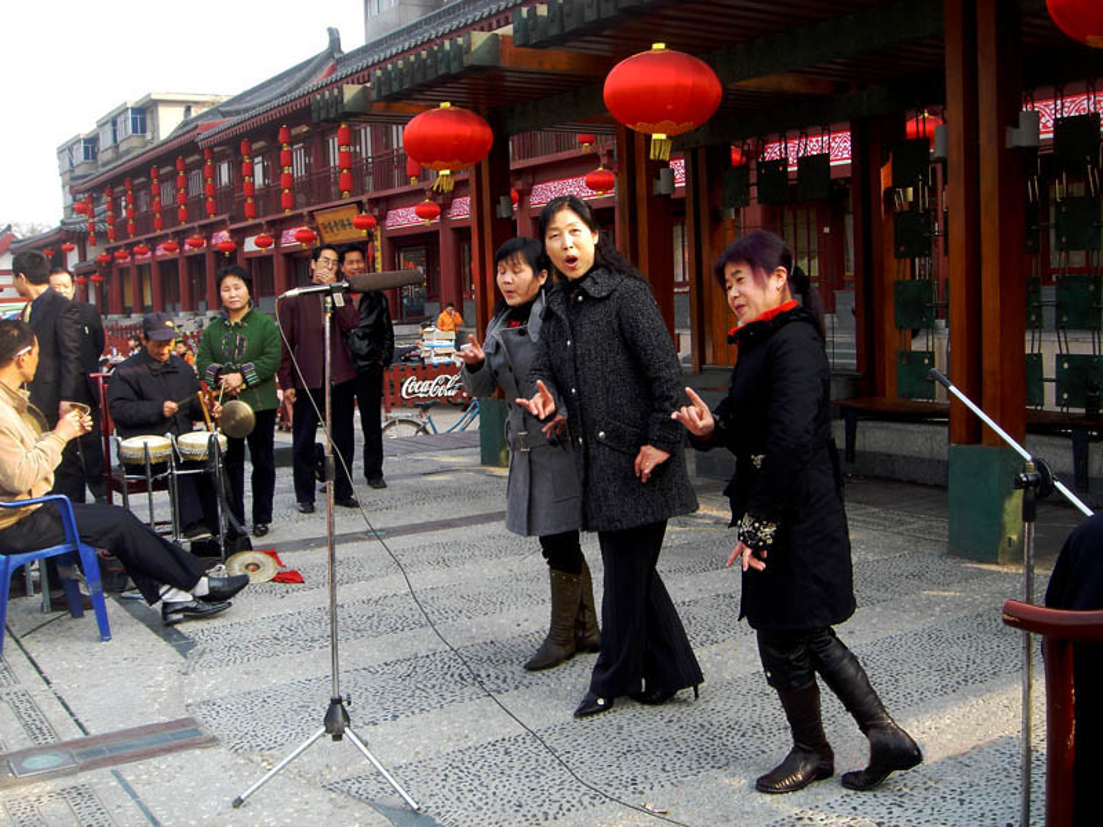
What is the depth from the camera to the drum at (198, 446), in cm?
642.6
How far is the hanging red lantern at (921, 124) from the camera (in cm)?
868.8
